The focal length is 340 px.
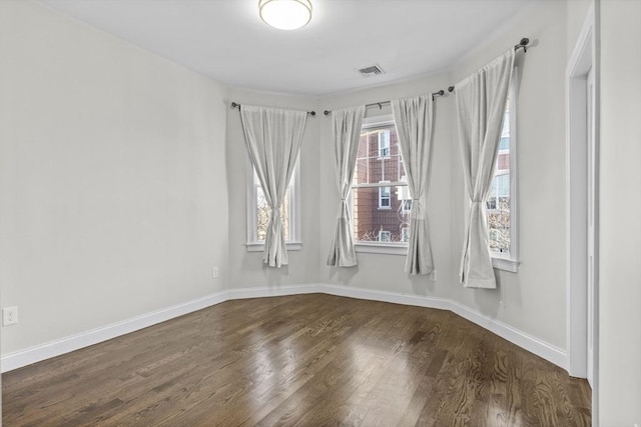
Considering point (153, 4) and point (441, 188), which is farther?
point (441, 188)

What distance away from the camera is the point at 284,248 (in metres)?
4.42

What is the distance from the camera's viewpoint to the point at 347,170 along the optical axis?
14.4ft

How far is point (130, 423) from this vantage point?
182 centimetres

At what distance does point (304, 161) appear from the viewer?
15.1 ft

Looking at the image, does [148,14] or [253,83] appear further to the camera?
[253,83]

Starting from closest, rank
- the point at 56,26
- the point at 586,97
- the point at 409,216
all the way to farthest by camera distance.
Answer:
the point at 586,97 → the point at 56,26 → the point at 409,216

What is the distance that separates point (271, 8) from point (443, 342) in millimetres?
2959

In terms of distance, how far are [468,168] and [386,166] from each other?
118 centimetres

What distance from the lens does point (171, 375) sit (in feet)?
7.72

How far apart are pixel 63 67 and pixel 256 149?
81.4 inches

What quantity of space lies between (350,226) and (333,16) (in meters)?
2.43

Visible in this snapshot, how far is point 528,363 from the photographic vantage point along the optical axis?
2473mm

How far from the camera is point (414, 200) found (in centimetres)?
393

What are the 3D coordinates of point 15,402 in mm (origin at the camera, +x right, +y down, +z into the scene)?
(-1815, 1127, 2029)

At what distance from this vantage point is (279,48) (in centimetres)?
331

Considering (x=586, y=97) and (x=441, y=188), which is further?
(x=441, y=188)

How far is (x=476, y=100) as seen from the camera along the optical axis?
3.17m

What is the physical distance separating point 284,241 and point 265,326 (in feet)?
4.50

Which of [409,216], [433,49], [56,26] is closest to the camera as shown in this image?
[56,26]

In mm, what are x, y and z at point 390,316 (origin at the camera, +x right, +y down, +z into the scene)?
(737, 1093, 3611)

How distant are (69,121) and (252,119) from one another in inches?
79.9

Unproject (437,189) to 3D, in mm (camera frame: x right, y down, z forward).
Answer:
(1324, -273, 3869)
